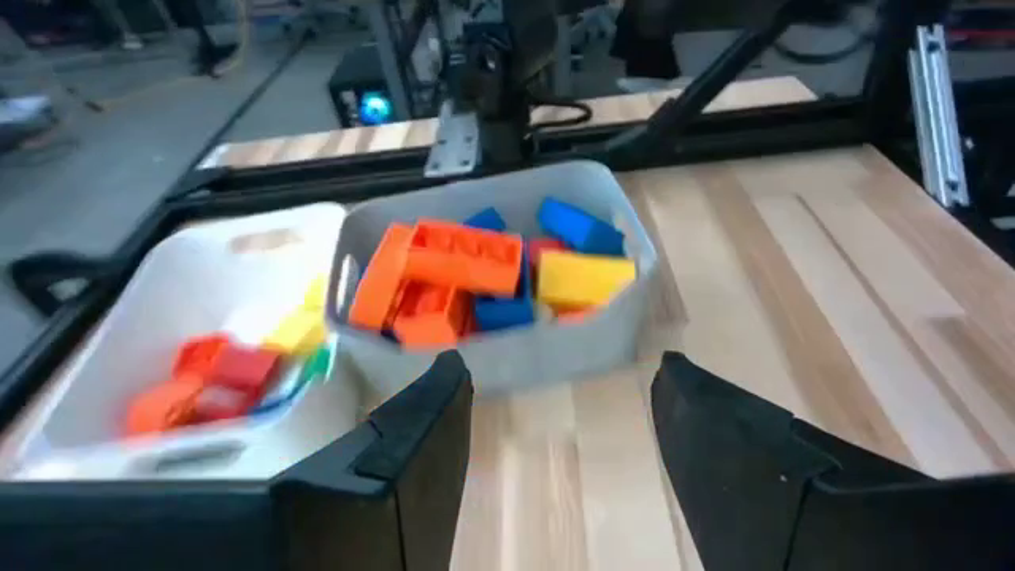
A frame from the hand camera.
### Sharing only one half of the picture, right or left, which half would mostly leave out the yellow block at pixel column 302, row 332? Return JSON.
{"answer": "right"}

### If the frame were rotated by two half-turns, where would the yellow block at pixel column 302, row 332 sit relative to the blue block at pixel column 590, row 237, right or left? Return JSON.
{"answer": "left"}

